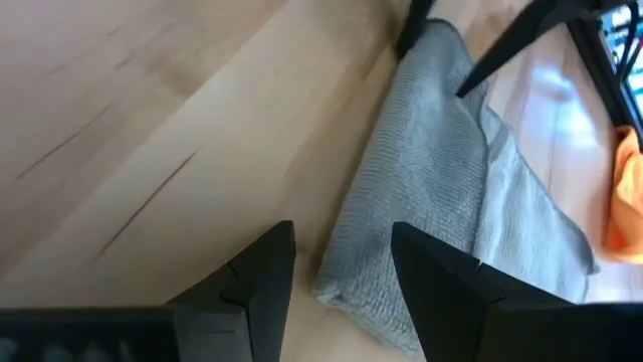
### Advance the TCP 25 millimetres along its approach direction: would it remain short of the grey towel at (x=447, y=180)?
yes

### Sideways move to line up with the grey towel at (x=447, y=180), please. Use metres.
Maybe 0.045 metres right.

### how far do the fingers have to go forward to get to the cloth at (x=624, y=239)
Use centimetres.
Looks like 16.9 centimetres.

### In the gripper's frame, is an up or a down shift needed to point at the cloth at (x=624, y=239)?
Move the gripper down.

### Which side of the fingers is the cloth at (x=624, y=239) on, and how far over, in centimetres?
Roughly 27.3 centimetres right.

